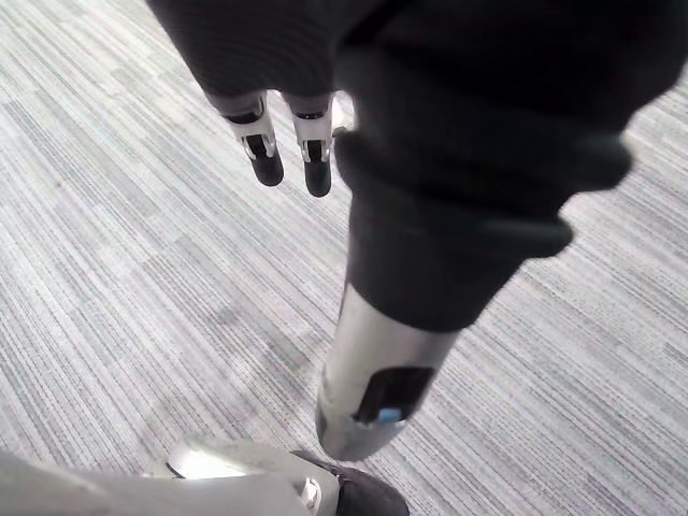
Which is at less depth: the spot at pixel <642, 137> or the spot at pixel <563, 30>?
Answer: I'd say the spot at pixel <563, 30>.
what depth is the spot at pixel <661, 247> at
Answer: 66.1 cm, roughly.
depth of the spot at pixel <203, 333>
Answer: It's roughly 51.9 cm from the lens.
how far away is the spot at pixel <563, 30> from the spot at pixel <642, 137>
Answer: That's roughly 108.5 cm.
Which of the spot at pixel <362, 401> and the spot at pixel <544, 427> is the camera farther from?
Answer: The spot at pixel <544, 427> sits farther back.
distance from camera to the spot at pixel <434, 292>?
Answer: Roughly 6.0 cm.
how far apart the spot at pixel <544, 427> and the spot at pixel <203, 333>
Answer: approx 53.9 cm
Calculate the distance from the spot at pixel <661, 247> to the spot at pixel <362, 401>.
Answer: It comes to 86.0 cm.
